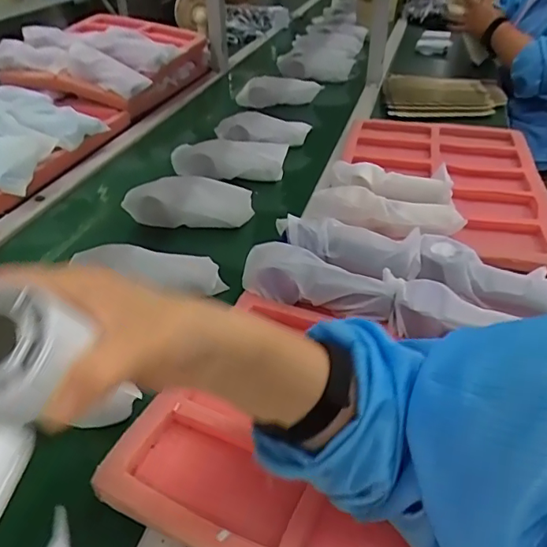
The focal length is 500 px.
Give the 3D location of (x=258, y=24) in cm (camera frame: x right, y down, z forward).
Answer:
(-5.0, -80.5, 163.1)

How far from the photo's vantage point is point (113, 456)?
16.55 inches

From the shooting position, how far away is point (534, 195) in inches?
31.25

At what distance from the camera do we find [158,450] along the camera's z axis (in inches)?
17.26

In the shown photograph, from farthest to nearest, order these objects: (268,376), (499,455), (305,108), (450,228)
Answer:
(305,108) → (450,228) → (268,376) → (499,455)

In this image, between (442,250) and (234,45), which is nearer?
(442,250)

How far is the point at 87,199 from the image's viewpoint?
3.437 feet

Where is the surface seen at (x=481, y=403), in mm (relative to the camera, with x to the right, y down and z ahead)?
(117, 72, 282)

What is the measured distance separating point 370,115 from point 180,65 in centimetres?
45.2

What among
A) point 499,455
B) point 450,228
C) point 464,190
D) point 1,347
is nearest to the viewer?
point 1,347

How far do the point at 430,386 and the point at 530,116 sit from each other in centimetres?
128.3

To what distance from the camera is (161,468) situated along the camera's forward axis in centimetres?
42.9

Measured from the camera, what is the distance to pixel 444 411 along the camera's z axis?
299 millimetres

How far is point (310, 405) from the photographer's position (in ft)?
1.078

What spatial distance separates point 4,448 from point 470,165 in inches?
33.79

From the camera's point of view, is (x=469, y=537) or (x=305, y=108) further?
(x=305, y=108)

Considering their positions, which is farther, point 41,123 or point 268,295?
point 41,123

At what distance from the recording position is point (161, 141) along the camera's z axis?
1156 millimetres

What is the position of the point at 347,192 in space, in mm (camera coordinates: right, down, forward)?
(102, -112, 699)

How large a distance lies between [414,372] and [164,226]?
50.6 centimetres

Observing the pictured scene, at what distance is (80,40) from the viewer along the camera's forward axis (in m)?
1.036

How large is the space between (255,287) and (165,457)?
21.8cm

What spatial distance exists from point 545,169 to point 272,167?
938mm
